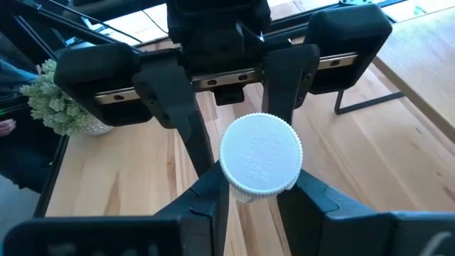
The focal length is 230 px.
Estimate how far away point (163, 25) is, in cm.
70.7
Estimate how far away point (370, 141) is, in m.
0.353
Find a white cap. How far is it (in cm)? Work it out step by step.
Position in the image: (261, 153)
Opposite edges: (247, 114), (274, 195)
Size in the image = sqrt((274 - 247)^2 + (195 - 114)^2) = 85 px
True size: about 2.7 cm
Depth = focal length * true size / size in the image = 230 * 2.7 / 85 = 7.3 cm
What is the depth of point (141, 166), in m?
0.403
